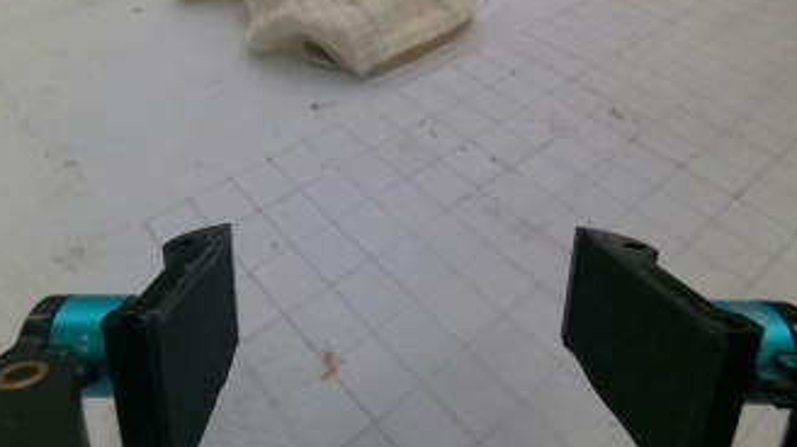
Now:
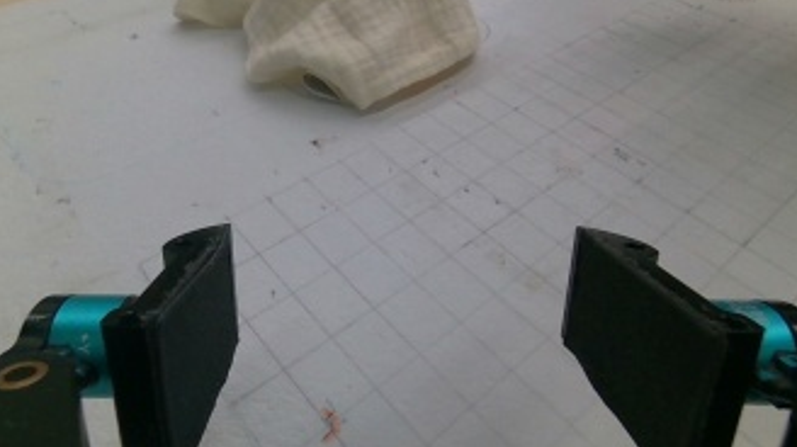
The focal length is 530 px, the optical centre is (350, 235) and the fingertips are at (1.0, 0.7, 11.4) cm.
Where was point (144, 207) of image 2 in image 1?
[149, 169]
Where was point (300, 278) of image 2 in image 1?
[300, 231]
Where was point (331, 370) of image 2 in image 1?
[330, 315]
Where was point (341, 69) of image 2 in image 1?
[338, 34]
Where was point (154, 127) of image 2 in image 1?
[158, 94]
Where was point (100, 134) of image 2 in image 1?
[106, 102]
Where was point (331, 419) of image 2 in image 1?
[330, 359]
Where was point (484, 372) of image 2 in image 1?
[478, 317]
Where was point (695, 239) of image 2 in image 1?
[687, 192]
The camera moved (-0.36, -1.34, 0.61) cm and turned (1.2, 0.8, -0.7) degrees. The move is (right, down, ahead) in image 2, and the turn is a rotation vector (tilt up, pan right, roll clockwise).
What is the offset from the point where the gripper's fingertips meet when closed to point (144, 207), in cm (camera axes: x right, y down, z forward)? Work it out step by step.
Match in image 1: (149, 169)
Lens distortion: small
With the camera's turn undone = (149, 169) rotated by (-1.2, -0.8, 0.7) degrees = (142, 177)
Shift in y = 177 - 207 = -30 px
Pixels from centre = 177 - 235 = -58 px
Depth = (focal length * move down - pixels from centre * move ahead) / shift = (530 * (-1.34) - (-58) * 0.61) / (-30) = (-710.2 - (-35.38)) / (-30) = -674.82 / (-30) = 22.5 cm
Right of the camera = (x - centre x) * depth / focal length = (144 - 350) * 22.5 / 530 = -8.7 cm
Down from the camera = (y - centre y) * depth / focal length = (207 - 235) * 22.5 / 530 = -1.2 cm
From the fingertips = (right, down, depth) - fingertips = (-8.7, -1.2, 22.5) - (1.0, 0.7, 11.4) = (-9.7, -1.9, 11.1) cm
Between the fingers? no
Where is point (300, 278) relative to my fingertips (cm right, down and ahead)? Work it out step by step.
Match in image 1: (300, 231)
Lens distortion: small
With the camera's turn undone = (300, 231) rotated by (-1.2, -0.8, 0.7) degrees = (293, 241)
Shift in y = 241 - 278 = -37 px
Pixels from centre = 241 - 235 = 6 px
Depth = (focal length * move down - pixels from centre * move ahead) / shift = (530 * (-1.34) - 6 * 0.61) / (-37) = (-710.2 - 3.66) / (-37) = -713.86 / (-37) = 19.3 cm
Right of the camera = (x - centre x) * depth / focal length = (300 - 350) * 19.3 / 530 = -1.8 cm
Down from the camera = (y - centre y) * depth / focal length = (278 - 235) * 19.3 / 530 = 1.6 cm
From the fingertips = (right, down, depth) - fingertips = (-1.8, 1.6, 19.3) - (1.0, 0.7, 11.4) = (-2.8, 0.9, 7.9) cm
Between the fingers? no
